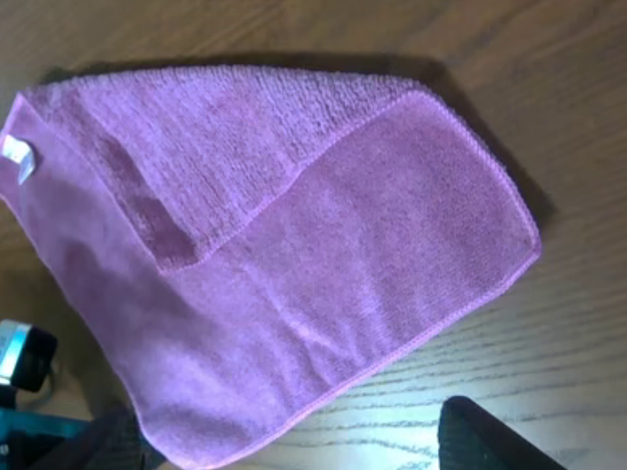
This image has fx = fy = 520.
Can you tell me which is farther away, the point at (37, 309) or the point at (434, 298)?
The point at (37, 309)
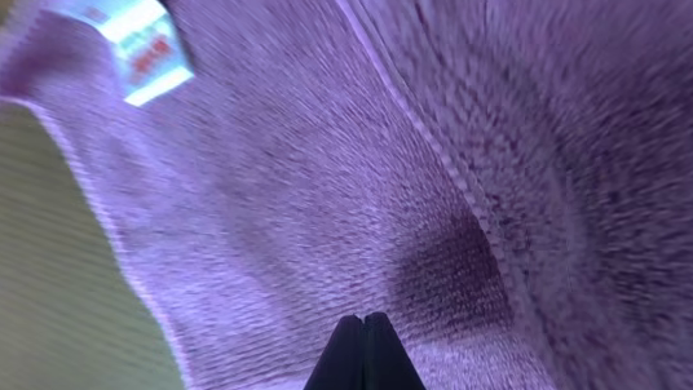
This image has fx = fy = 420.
Can you tell me which is farther away, the point at (45, 172) or the point at (475, 17)?
The point at (45, 172)
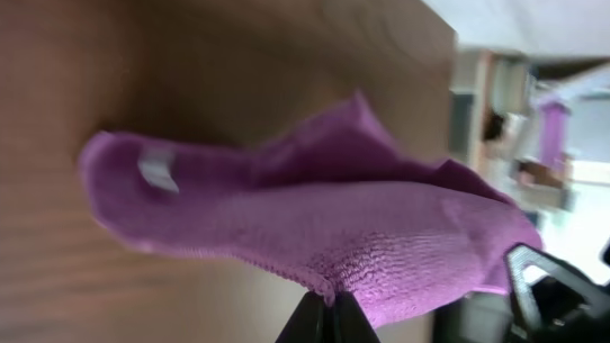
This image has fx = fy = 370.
Can you tell me which is farther away, the point at (16, 277) or the point at (227, 136)?
The point at (227, 136)
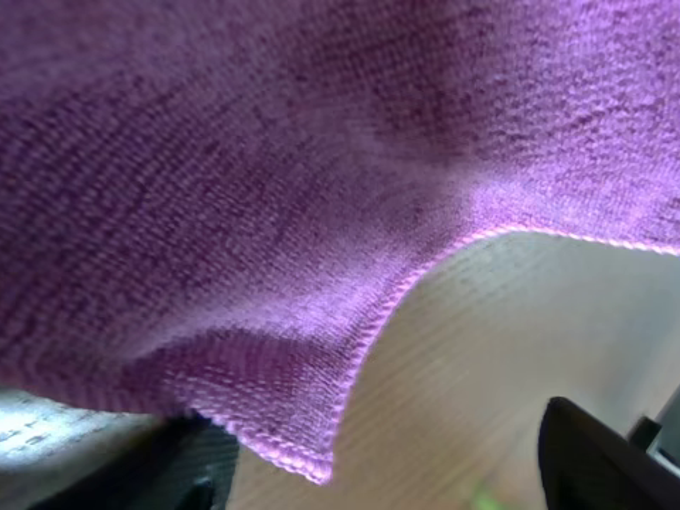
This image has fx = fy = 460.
Can you tell me which is farther away, the point at (135, 180) or the point at (261, 473)?
The point at (261, 473)
